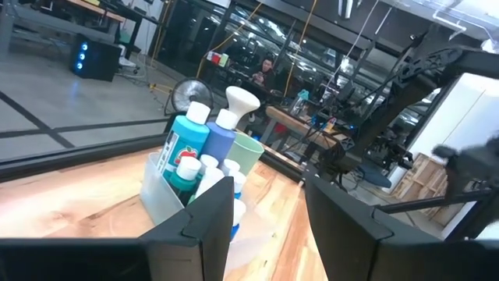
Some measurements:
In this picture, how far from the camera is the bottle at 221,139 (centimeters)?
36.6cm
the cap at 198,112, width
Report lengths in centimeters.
2.6cm
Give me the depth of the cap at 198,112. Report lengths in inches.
13.2in
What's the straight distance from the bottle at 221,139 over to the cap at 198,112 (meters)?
0.054m
